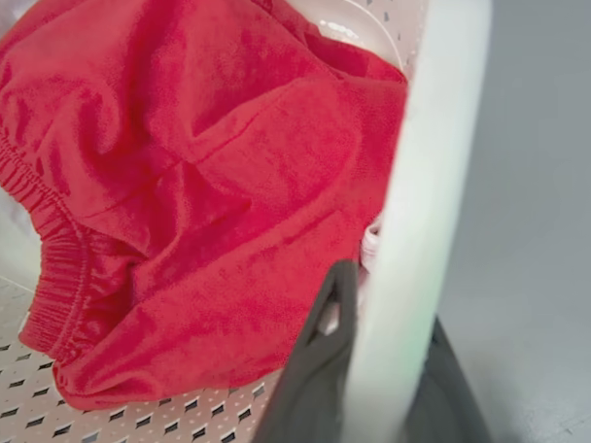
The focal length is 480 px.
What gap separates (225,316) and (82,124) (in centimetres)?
10.4

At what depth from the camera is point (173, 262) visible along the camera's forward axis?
214mm

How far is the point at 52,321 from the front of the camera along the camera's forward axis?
229 mm

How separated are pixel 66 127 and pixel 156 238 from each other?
60 mm

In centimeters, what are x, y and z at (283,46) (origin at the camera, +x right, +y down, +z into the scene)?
(-0.5, -7.8, 21.9)

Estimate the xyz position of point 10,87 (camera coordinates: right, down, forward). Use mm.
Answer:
(-125, -59, 229)

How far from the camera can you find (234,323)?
0.651 feet

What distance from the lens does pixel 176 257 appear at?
0.701 feet

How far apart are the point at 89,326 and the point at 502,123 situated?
37.4cm

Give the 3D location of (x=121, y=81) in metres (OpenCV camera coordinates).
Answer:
(-0.074, -0.061, 0.222)

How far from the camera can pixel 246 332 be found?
19.7 centimetres

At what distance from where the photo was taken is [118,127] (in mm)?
221

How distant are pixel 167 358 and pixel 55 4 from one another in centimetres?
17.5

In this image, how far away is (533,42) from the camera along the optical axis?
0.416 meters

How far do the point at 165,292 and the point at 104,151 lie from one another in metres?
0.068

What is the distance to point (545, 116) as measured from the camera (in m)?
0.416

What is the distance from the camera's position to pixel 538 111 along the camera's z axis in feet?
1.370

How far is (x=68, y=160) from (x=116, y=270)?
52mm
